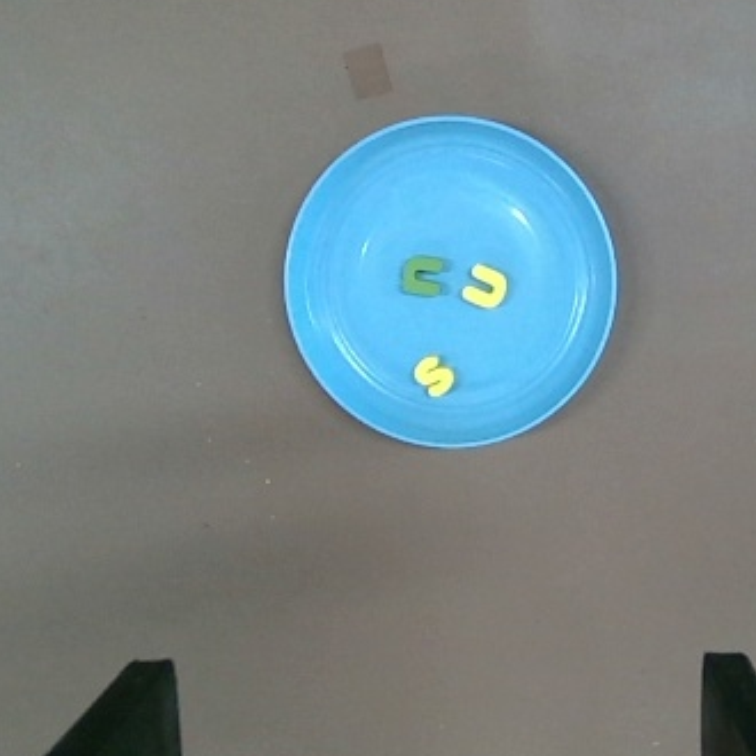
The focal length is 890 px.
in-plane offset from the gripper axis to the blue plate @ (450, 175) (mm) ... 22 left, then 130 up
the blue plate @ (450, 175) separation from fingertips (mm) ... 409
